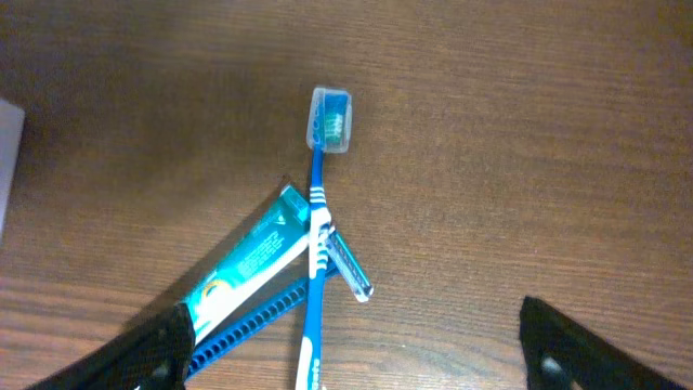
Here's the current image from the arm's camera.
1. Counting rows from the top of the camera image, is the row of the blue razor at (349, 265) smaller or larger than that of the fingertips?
smaller
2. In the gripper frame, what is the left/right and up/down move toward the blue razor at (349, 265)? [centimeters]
0.3 centimetres right and 4.4 centimetres down
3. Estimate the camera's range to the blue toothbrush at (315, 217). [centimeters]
19.6 centimetres
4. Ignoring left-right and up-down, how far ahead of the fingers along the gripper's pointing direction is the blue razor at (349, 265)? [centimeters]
8.7 centimetres
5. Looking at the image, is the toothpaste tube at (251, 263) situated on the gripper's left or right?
left
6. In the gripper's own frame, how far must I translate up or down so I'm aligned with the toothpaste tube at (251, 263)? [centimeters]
4.2 centimetres down
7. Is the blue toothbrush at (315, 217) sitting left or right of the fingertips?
left
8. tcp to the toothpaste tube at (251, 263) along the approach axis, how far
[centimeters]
8.5 centimetres
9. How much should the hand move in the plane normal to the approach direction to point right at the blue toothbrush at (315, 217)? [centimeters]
1.6 centimetres left and 2.2 centimetres down
